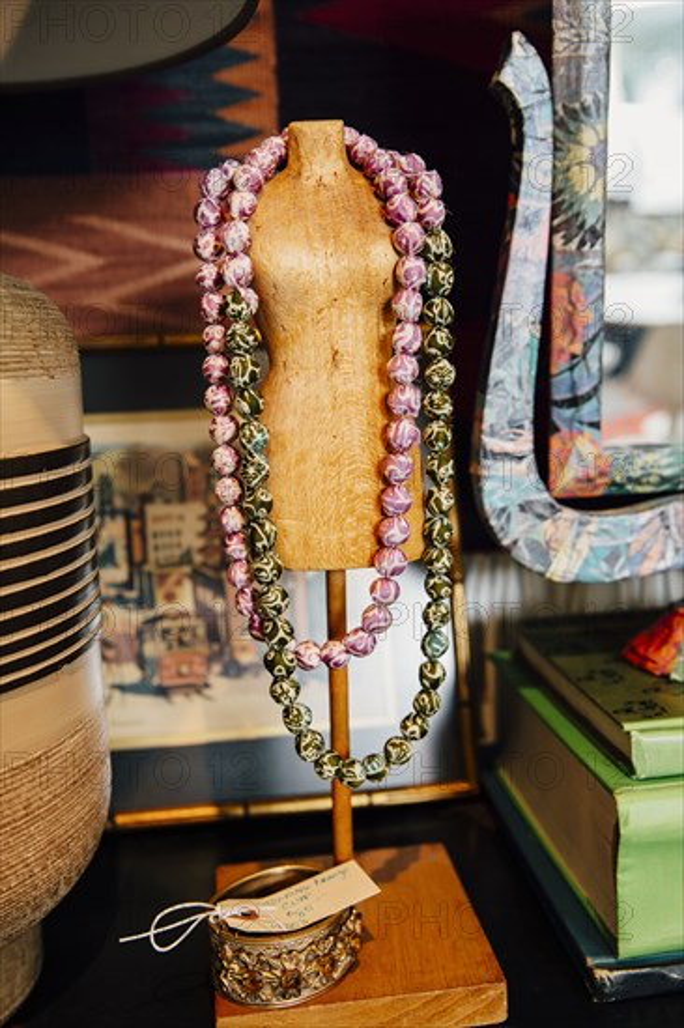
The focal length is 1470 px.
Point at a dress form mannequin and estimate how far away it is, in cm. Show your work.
Position in the image: (329, 380)
Edges: (318, 122), (346, 856)
Apparent size = sqrt((346 - 318)^2 + (856 - 122)^2) = 735 px
True size ≈ 30.9 cm
Distance from the camera = focal length * true size / apparent size = 1470 * 30.9 / 735 = 61.8 cm
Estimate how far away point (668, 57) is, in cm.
68.9
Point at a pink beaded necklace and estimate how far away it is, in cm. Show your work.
Position in the image: (404, 391)
Edges: (285, 133), (318, 664)
Apparent size = sqrt((318 - 285)^2 + (664 - 133)^2) = 532 px
True size ≈ 22.2 cm
Distance from the camera = focal length * true size / apparent size = 1470 * 22.2 / 532 = 61.3 cm
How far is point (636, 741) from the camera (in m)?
0.67
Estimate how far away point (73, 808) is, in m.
0.63
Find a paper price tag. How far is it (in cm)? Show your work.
Position in the image: (305, 901)
Edges: (230, 926), (370, 879)
Apparent size = sqrt((370 - 230)^2 + (926 - 879)^2) = 148 px
True size ≈ 6.6 cm
Distance from the camera = focal length * true size / apparent size = 1470 * 6.6 / 148 = 65.6 cm
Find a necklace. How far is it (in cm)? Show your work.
Position in the image: (402, 432)
Edges: (346, 129), (352, 785)
Apparent size = sqrt((352 - 346)^2 + (785 - 129)^2) = 656 px
True size ≈ 27.7 cm
Distance from the camera = focal length * true size / apparent size = 1470 * 27.7 / 656 = 62.1 cm
